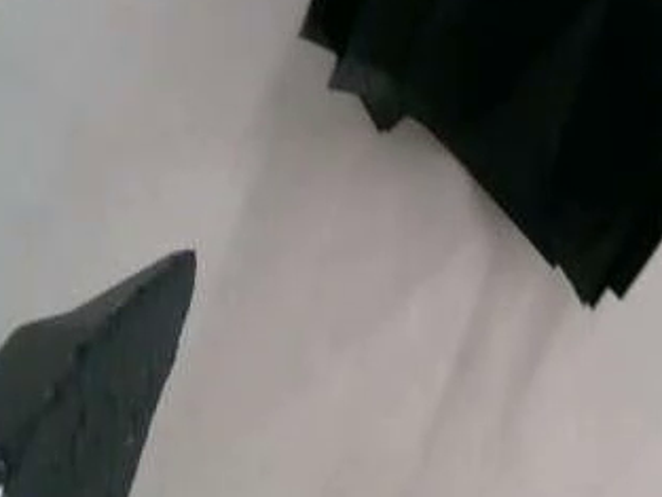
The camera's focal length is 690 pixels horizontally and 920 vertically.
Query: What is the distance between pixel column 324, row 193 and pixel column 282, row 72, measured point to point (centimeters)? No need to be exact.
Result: 7 cm
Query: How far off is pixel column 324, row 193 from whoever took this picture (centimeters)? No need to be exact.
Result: 45 cm
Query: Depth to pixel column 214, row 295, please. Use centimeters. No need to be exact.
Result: 47 cm
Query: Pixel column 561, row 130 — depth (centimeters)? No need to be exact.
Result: 43 cm
